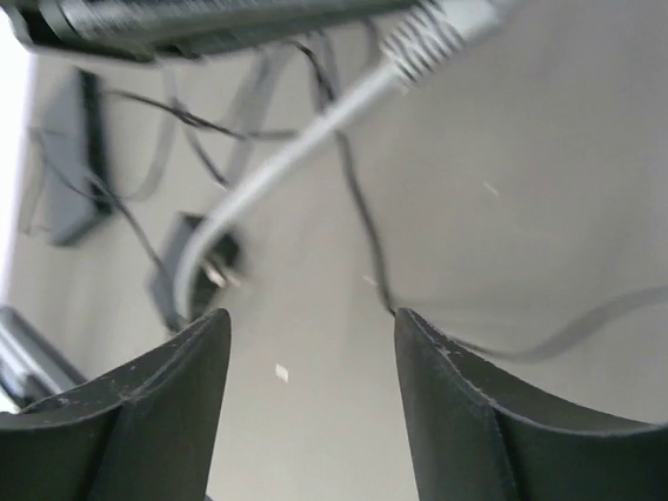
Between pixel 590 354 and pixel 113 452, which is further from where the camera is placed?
pixel 590 354

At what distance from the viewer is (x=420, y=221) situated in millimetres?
238

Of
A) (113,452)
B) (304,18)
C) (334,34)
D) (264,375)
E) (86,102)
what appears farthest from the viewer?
(86,102)

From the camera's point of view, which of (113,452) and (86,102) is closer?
(113,452)

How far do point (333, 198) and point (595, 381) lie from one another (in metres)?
0.161

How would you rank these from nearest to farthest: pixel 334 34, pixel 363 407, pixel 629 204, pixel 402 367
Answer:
pixel 402 367, pixel 629 204, pixel 363 407, pixel 334 34

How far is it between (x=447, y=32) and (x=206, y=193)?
0.917 ft

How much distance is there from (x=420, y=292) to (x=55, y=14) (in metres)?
0.191

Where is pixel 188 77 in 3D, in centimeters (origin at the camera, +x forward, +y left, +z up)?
(37.3, 11.9, 14.2)

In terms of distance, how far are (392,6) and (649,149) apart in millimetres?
137

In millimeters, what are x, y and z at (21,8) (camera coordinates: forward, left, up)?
(90, 62, 48)

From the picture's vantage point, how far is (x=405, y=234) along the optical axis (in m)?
0.243

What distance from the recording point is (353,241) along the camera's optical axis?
0.864ft

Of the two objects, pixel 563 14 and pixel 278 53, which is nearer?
pixel 563 14

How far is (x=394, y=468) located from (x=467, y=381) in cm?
17.7

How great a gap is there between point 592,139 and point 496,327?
3.52 inches

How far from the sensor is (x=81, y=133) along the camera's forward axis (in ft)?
1.516

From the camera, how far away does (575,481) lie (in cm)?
5.2

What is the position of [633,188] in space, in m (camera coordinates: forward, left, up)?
(0.181, -0.117, 0.024)

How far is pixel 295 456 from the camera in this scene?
28.3 centimetres

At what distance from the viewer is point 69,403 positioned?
0.072 m

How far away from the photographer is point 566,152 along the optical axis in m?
0.197

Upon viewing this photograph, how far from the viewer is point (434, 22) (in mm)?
101
